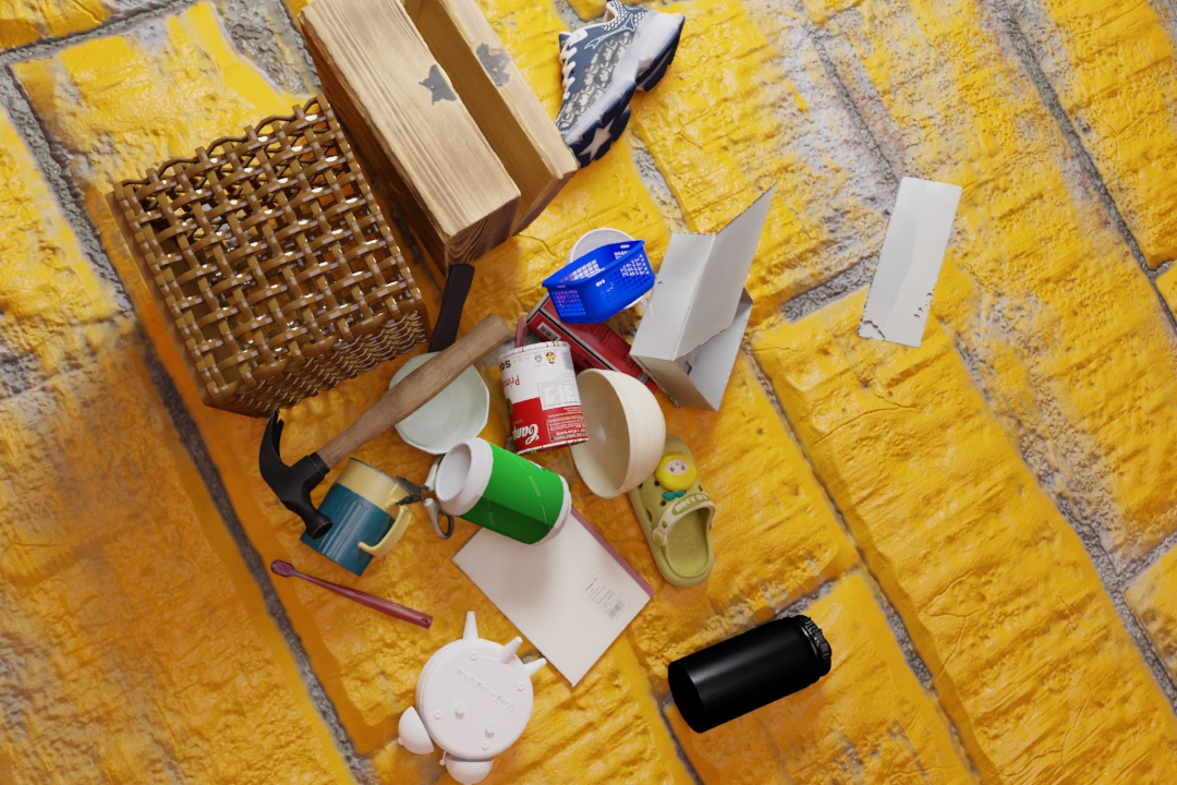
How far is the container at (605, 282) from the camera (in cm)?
114.9
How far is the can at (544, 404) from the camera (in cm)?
116.0
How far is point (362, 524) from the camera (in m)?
1.04
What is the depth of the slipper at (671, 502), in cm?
120.0
